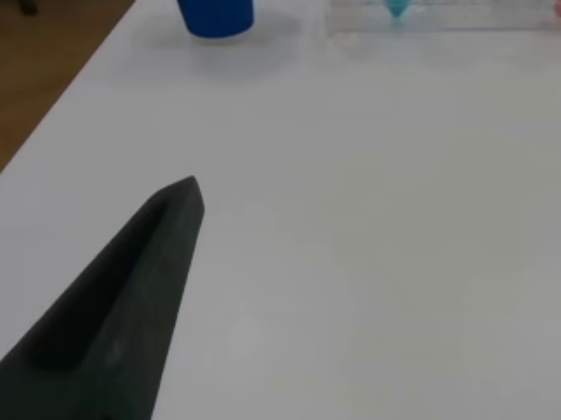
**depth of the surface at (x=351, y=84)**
I'd say 43.4 centimeters.

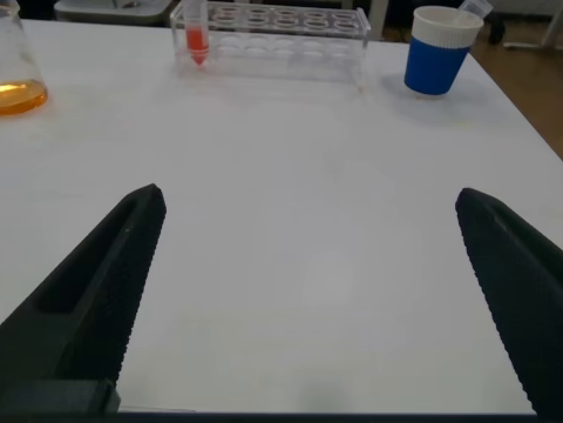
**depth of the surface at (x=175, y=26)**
I'd say 48.6 centimeters.

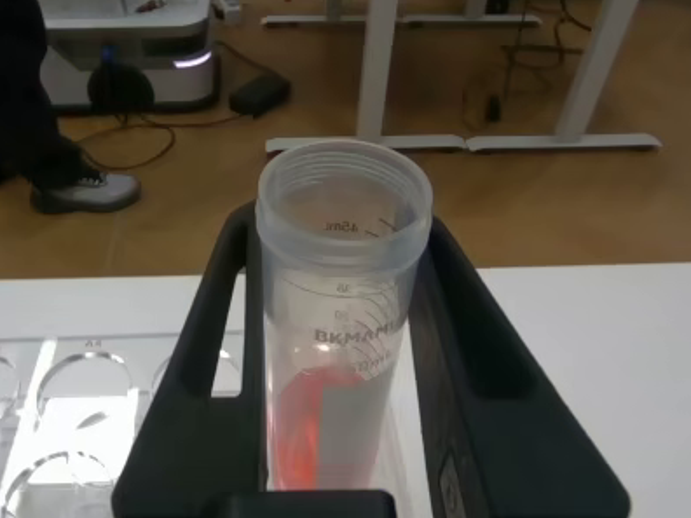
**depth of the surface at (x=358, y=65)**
I'd say 209.6 centimeters.

